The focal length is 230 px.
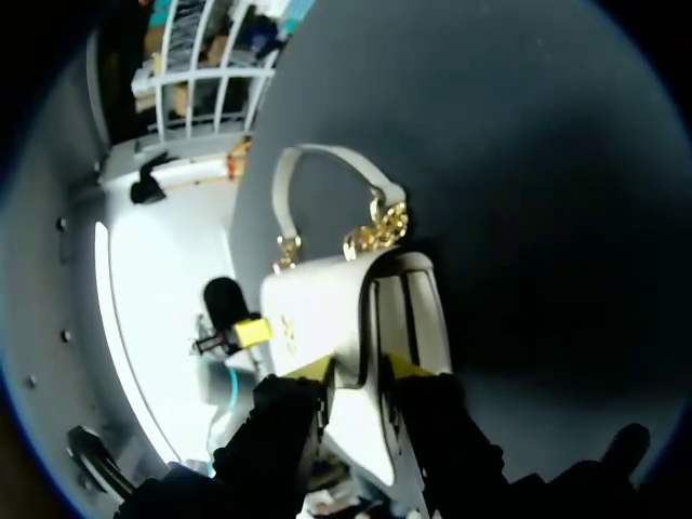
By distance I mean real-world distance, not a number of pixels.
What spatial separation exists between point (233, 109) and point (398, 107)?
395.0 cm

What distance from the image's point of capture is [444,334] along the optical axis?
0.111 m

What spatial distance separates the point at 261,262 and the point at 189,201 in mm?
2784

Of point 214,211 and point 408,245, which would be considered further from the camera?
point 214,211

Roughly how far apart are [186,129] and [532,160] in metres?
3.804

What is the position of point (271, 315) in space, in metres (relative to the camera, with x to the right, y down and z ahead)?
(-0.085, 0.047, 0.217)

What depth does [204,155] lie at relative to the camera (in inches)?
96.96

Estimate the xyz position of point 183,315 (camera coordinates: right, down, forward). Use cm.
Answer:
(-196.4, 52.6, 202.1)

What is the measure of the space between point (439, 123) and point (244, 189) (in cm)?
46.3

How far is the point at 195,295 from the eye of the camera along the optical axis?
7.062 ft

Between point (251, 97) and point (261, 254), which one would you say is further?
point (251, 97)

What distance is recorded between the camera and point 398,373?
8.5cm

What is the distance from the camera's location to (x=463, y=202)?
9.4 cm

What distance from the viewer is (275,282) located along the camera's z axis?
0.201 metres

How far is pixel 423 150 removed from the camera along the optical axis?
0.336ft

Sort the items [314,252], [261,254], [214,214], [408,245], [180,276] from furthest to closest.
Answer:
1. [214,214]
2. [180,276]
3. [261,254]
4. [314,252]
5. [408,245]

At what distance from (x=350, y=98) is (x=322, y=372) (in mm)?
171

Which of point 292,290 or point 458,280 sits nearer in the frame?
point 458,280

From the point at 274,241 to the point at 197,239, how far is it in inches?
105.08

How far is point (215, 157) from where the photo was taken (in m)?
2.522

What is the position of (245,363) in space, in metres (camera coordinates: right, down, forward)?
(-1.295, 1.111, 2.300)

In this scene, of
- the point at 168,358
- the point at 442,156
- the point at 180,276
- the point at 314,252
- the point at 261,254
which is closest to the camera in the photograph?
the point at 442,156

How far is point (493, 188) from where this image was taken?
80mm
